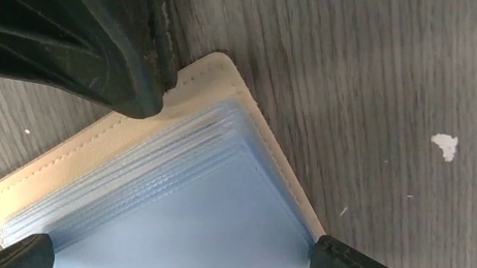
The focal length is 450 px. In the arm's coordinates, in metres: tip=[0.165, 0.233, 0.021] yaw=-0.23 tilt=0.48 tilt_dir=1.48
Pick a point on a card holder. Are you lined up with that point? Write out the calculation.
Card holder: at (171, 210)
Where the gripper would land: (177, 243)
Offset right in the picture ≈ -0.001 m
Offset up in the picture ≈ 0.015 m
Picture right, in the arm's axes = (cos(yaw), sin(yaw)) = (cos(-0.23), sin(-0.23)) = (0.974, -0.228)
Picture up, in the arm's axes = (-sin(yaw), cos(yaw)) = (0.228, 0.974)
Move = offset right × picture right + offset up × picture up = -0.001 × (0.974, -0.228) + 0.015 × (0.228, 0.974) = (0.002, 0.015) m
Goal = tip + move = (0.165, 0.233) + (0.002, 0.015) = (0.167, 0.248) m
Distance to move = √(0.002² + 0.015²) = 0.015 m
Lined up (within 0.02 m)? 0.015 < 0.02, so yes
